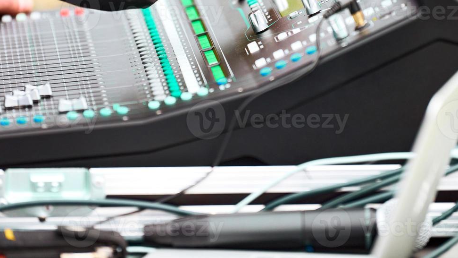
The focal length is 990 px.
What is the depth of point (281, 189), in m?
0.905
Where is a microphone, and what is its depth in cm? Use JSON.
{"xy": [270, 231], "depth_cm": 83.0}
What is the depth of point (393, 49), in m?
0.899
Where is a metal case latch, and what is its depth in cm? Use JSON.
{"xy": [46, 190], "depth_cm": 88.6}
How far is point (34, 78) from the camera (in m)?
0.960
